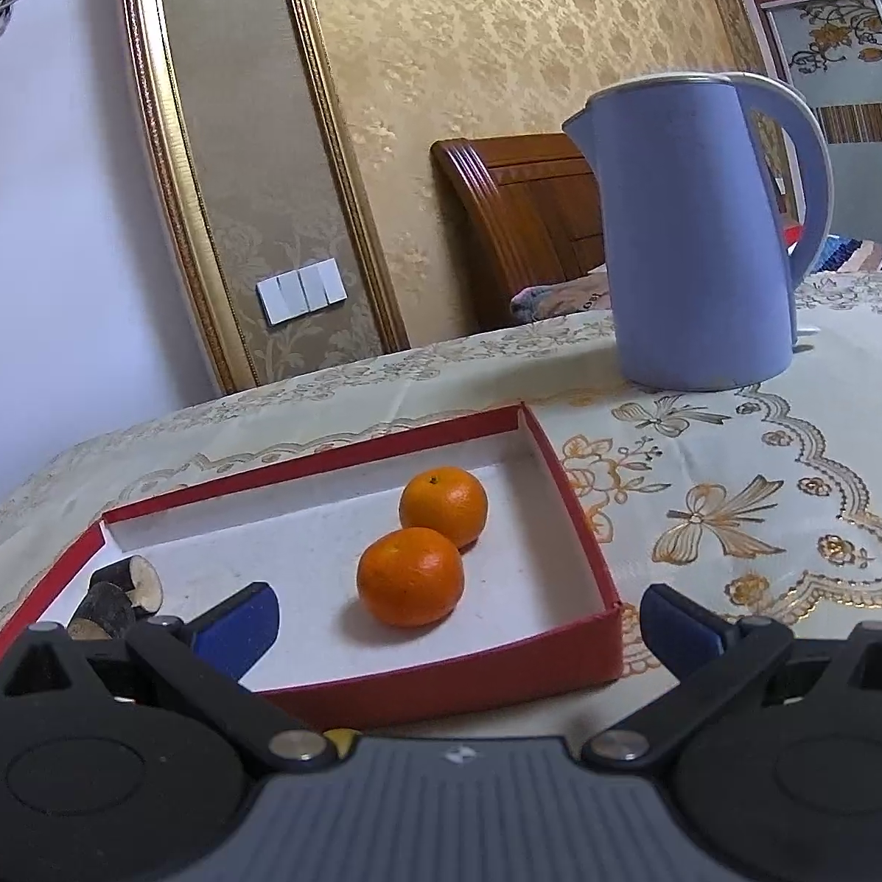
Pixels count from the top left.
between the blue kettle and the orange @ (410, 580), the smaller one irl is the orange.
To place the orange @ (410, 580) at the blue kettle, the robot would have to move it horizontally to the right in the image.
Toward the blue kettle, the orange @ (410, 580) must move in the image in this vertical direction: up.
